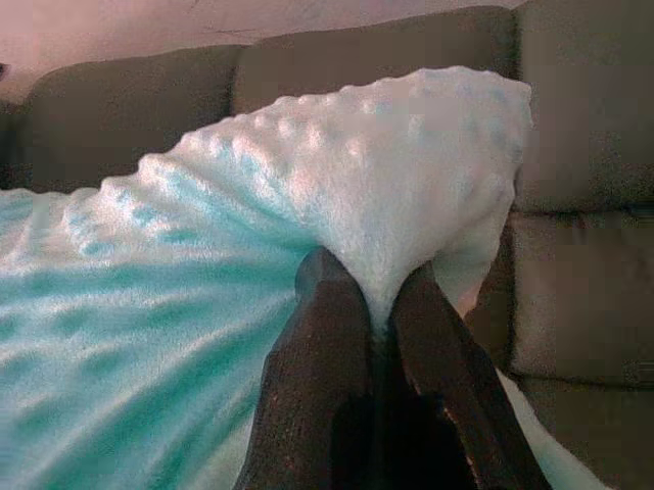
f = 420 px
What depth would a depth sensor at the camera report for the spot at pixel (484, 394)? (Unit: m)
0.061 m
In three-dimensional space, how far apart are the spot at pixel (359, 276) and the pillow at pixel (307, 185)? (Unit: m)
0.031 m
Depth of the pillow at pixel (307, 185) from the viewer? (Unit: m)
0.100 m
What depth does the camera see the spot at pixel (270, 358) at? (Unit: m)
0.067 m
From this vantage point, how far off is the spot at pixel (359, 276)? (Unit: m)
0.080 m
